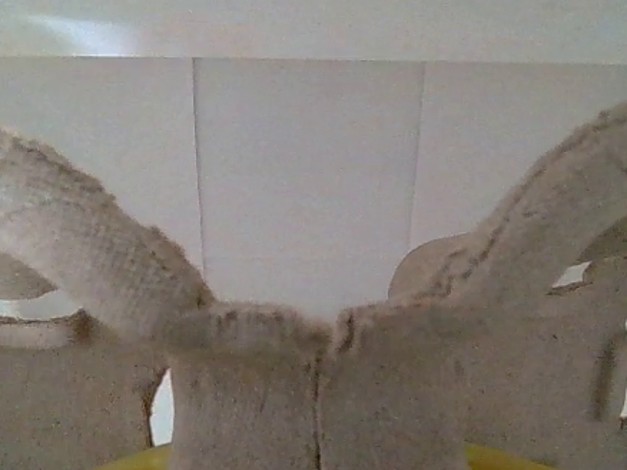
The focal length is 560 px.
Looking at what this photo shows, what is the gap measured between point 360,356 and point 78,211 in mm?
35

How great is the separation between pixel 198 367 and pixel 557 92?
6.23 inches

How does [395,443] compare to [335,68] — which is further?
[335,68]

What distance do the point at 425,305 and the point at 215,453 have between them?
0.029m

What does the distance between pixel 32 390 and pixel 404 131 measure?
5.21 inches

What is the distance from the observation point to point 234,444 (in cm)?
6.2

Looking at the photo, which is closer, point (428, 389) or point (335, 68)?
point (428, 389)

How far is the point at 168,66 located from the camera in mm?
176

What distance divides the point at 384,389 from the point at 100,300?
1.29 inches

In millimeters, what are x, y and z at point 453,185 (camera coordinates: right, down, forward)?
(47, -16, 189)

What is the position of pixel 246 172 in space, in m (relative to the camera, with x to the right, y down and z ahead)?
(-0.022, -0.021, 0.187)

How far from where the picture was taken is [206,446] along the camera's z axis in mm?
62

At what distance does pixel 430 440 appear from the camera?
62mm

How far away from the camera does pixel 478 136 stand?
183 millimetres

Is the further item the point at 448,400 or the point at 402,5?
the point at 402,5

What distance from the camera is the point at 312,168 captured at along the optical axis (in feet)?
0.611

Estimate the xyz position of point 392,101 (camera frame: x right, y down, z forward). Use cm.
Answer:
(2.5, -4.2, 17.8)

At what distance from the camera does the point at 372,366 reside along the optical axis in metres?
0.062

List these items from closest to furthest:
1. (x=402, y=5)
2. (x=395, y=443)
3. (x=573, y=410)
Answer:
(x=395, y=443), (x=573, y=410), (x=402, y=5)

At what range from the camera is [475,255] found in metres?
0.063

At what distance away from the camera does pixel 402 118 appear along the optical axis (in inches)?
7.10

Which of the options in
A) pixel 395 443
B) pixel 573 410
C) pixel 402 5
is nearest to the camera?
pixel 395 443

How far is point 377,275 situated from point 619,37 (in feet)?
0.351
